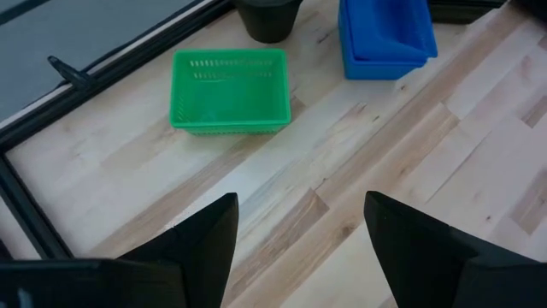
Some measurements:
Q: Should the end effector go left or right so it's aligned with the back green basket at (231, 99)?
A: left
Q: Tell me the sideways offset of the dark pot at (268, 15) relative to the end effector.
A: 2.2 centimeters left
Q: Please estimate how far the back green basket at (231, 99) lies ahead of the gripper tips along its pointing axis.
A: about 33.3 centimeters
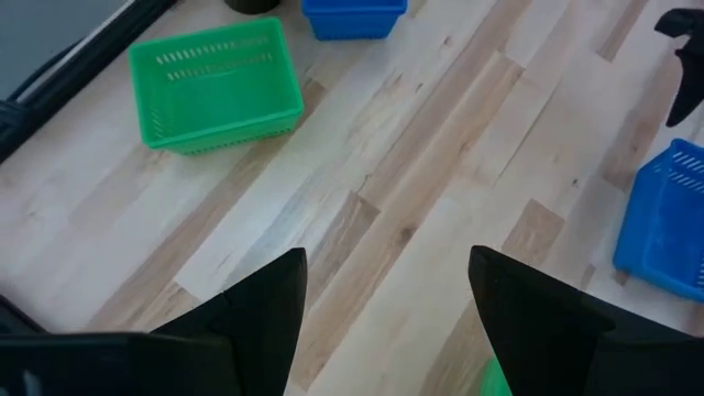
Q: Should the end effector go left or right so it's aligned with the blue basket at (658, 253)?
A: right
Q: Please estimate how far the blue basket at (658, 253) lies ahead of the gripper tips along its pointing axis.
A: about 26.5 centimeters
